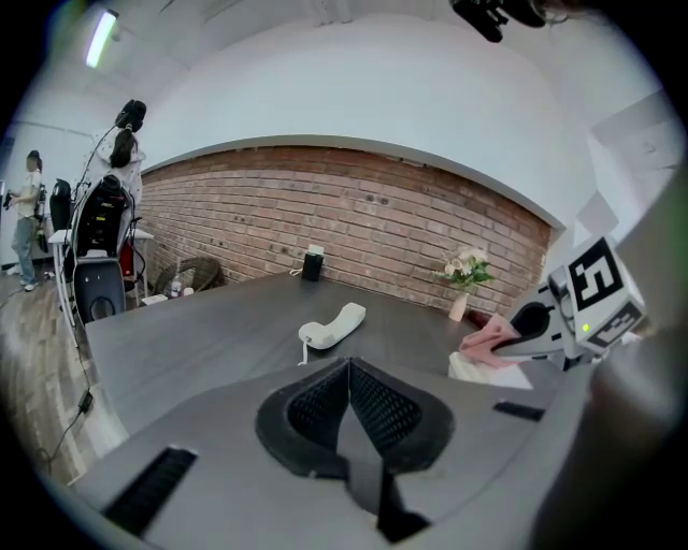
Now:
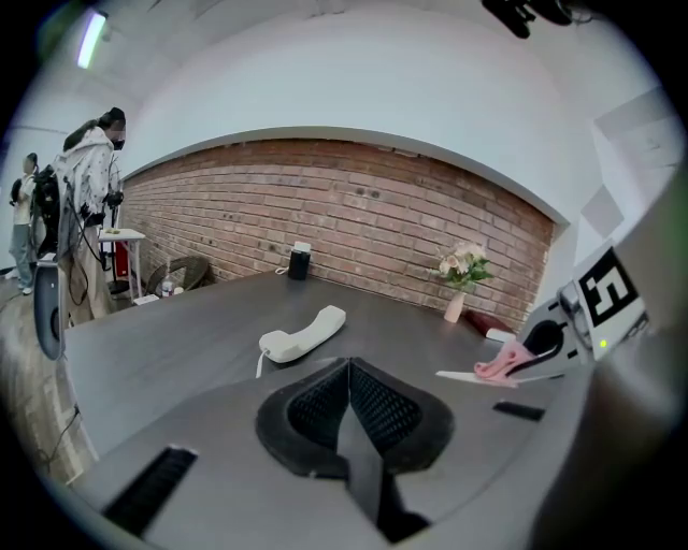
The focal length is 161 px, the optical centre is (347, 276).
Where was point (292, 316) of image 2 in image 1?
[311, 314]
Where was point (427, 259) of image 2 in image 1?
[432, 262]
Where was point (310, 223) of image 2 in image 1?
[322, 228]
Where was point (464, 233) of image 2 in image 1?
[467, 238]
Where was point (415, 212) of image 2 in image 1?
[421, 218]
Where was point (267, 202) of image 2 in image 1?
[279, 206]
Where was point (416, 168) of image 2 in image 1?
[422, 176]
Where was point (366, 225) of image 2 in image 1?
[375, 229]
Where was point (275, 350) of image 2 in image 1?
[316, 338]
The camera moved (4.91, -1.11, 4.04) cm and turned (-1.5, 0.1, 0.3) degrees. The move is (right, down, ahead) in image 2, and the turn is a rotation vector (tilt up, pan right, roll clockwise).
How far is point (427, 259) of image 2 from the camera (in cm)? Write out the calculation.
In image 1: (432, 262)
Lens distortion: small
Without the rotation = (432, 262) rotated by (1.5, -0.1, -0.3) degrees = (432, 257)
Parallax in x = 432 - 427 = 5 px, too small to triangulate
Estimated depth ≈ 69.2 cm
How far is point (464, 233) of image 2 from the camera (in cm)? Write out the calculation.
In image 1: (467, 238)
Lens distortion: too large to triangulate
Estimated depth ≈ 64.4 cm
